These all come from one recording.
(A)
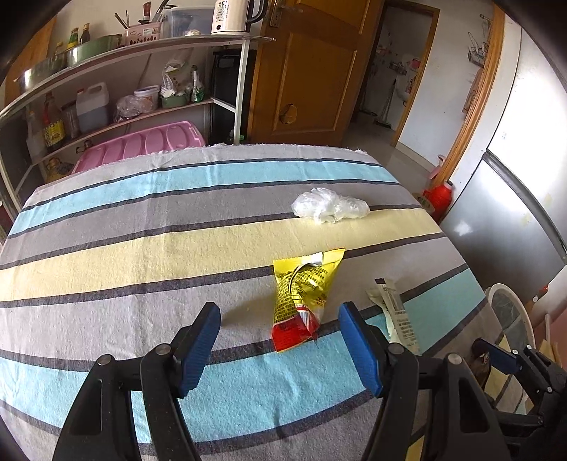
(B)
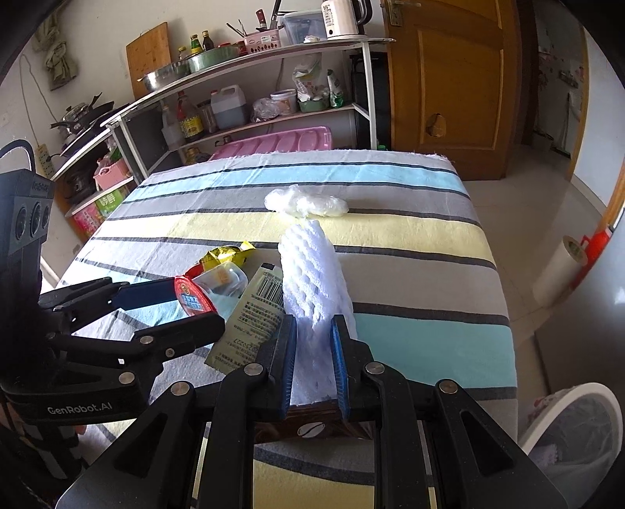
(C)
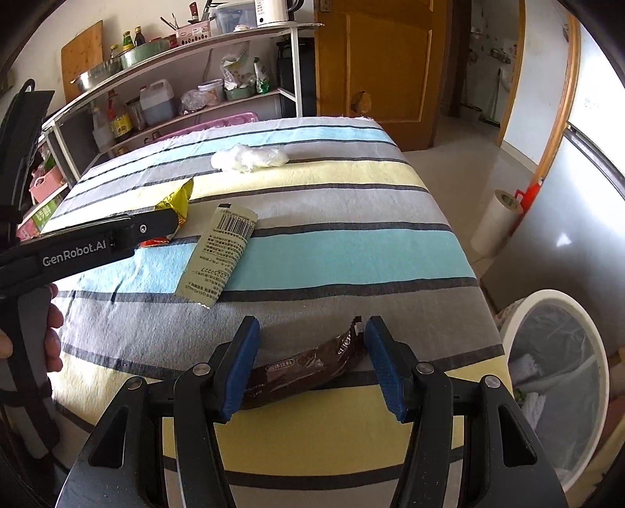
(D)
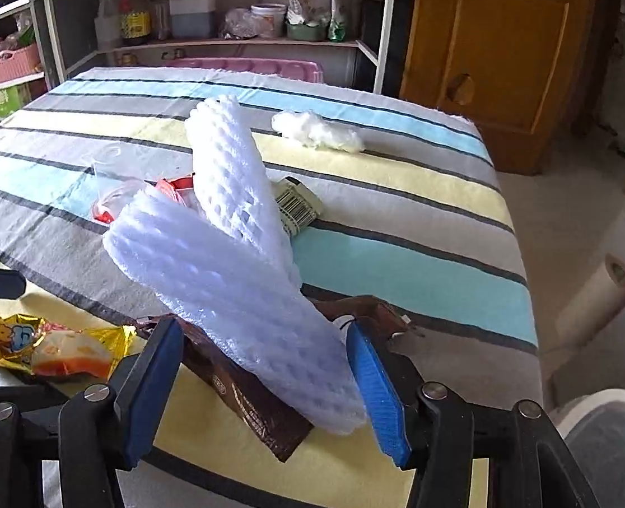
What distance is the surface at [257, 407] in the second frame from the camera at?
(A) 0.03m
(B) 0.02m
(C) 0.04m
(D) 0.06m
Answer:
D
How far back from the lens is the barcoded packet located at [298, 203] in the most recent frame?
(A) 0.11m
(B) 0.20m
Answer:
B
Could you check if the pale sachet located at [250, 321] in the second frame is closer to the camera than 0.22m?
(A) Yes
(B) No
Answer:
A
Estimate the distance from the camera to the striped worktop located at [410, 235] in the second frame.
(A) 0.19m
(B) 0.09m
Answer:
A
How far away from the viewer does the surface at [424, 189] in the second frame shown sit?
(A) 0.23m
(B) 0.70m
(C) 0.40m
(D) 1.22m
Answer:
A
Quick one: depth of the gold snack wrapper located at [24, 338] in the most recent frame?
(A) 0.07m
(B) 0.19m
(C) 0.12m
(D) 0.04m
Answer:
C
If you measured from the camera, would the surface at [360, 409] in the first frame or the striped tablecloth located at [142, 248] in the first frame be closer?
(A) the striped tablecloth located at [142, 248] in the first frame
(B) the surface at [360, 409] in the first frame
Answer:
B
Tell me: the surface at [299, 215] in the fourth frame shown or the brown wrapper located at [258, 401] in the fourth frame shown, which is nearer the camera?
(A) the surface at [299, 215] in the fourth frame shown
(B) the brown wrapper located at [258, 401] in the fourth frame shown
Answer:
B
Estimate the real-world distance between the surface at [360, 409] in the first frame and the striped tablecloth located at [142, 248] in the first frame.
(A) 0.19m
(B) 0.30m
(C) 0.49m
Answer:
A
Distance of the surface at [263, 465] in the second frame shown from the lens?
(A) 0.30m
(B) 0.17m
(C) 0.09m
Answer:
C
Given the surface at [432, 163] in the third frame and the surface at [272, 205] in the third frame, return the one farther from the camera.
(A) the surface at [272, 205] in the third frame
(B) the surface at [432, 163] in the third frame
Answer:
B
